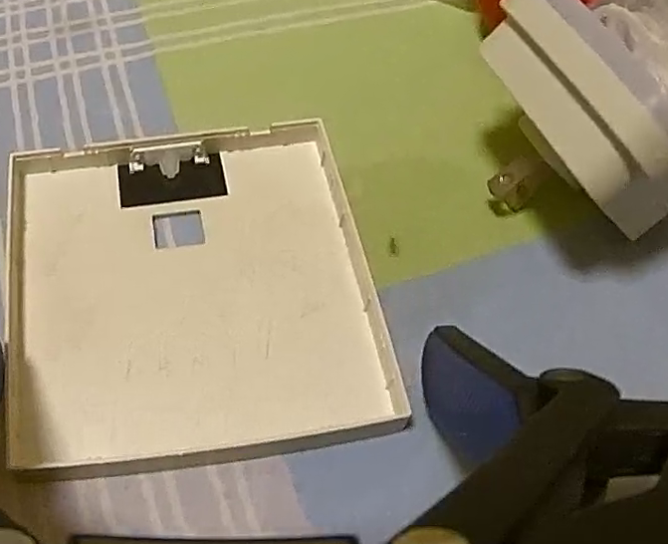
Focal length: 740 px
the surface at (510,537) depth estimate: 7 cm
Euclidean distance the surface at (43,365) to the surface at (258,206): 7 cm
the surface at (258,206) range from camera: 19 cm
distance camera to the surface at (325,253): 19 cm
